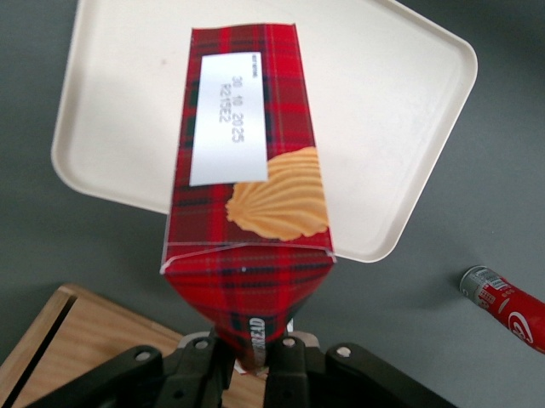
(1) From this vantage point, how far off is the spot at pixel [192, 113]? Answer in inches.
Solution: 3.6
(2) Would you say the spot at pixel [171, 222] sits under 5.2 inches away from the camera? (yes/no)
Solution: Yes
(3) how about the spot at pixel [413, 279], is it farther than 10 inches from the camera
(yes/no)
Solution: Yes
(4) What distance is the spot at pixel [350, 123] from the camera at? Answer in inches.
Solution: 13.9
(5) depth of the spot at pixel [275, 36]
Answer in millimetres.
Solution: 105
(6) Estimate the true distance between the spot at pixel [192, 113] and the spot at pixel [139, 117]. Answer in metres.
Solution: 0.243
